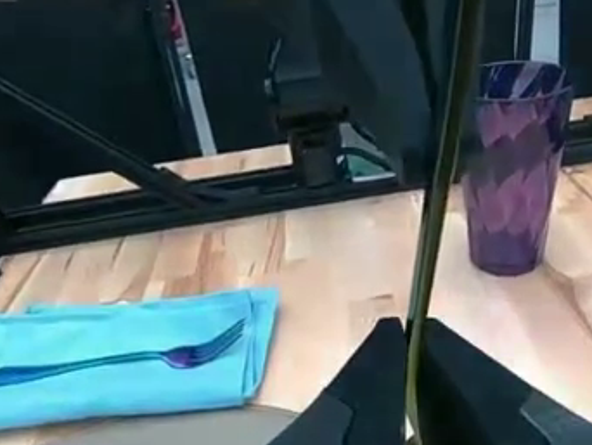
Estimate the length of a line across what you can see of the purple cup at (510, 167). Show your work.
Real size ≈ 17.5 cm
Edge pixels: (494, 274), (527, 60)
Apparent size = √((527 - 494)² + (274 - 60)²) = 217 px
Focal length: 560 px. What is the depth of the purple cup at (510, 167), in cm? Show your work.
Depth = focal length × real size / apparent size = 560 × 17.5 / 217 = 45.2 cm
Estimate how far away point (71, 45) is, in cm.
122.8
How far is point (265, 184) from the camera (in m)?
0.65
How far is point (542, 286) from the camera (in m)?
0.46
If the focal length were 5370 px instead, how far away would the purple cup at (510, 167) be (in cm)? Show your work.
Depth = focal length × real size / apparent size = 5370 × 17.5 / 217 = 433.1 cm
